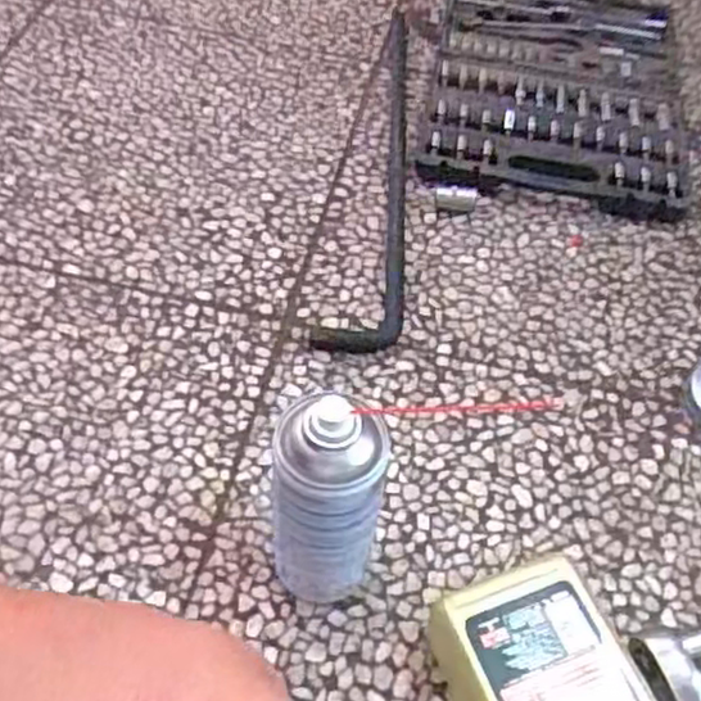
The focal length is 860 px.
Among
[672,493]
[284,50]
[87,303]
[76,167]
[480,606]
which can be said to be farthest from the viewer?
[284,50]

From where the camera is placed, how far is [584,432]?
678 millimetres

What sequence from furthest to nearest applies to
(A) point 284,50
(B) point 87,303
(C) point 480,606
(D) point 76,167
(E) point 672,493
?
(A) point 284,50, (D) point 76,167, (B) point 87,303, (E) point 672,493, (C) point 480,606

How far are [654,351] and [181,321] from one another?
1.321ft

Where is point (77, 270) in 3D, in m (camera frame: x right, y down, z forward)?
(-0.235, -0.069, 0.744)

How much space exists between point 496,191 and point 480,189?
0.015m

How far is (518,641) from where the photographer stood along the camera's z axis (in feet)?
1.672

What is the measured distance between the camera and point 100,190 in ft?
2.637

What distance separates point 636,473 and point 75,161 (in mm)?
578

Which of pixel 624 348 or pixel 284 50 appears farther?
pixel 284 50

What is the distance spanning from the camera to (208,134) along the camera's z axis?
34.23 inches

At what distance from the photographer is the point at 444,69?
3.112 ft

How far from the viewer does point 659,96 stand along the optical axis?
0.956 metres

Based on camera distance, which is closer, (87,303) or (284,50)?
(87,303)

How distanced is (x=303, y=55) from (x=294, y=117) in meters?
0.100

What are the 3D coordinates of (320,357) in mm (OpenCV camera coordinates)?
(-25, 6, 708)

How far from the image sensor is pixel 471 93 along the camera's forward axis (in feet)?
3.028

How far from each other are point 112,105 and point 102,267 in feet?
0.711

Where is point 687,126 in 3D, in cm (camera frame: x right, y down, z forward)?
(36.8, -24.5, 93.0)

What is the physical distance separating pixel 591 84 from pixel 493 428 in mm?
479

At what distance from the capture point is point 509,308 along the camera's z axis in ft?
2.481

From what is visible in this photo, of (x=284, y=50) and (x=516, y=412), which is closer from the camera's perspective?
(x=516, y=412)

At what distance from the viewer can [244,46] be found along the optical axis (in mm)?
975
